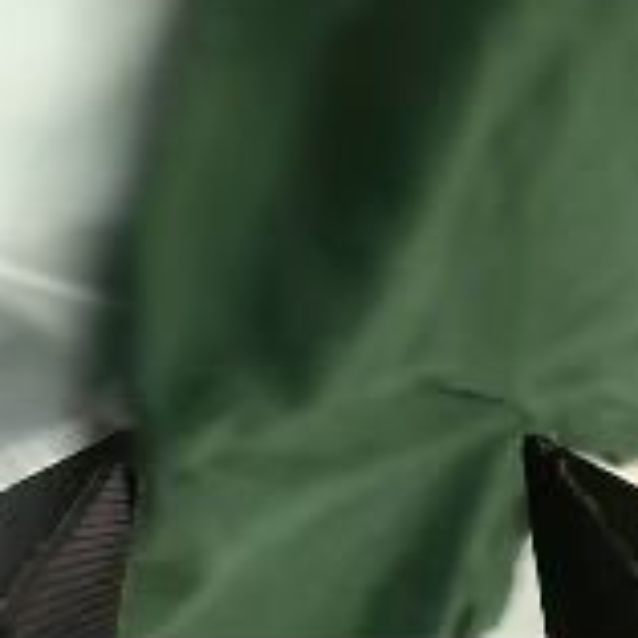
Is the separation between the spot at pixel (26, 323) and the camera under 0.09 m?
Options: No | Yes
No
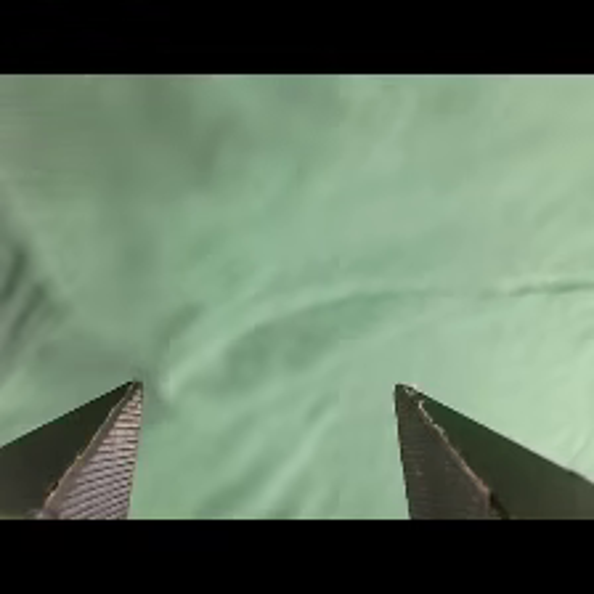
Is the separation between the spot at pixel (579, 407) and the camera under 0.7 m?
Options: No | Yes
Yes
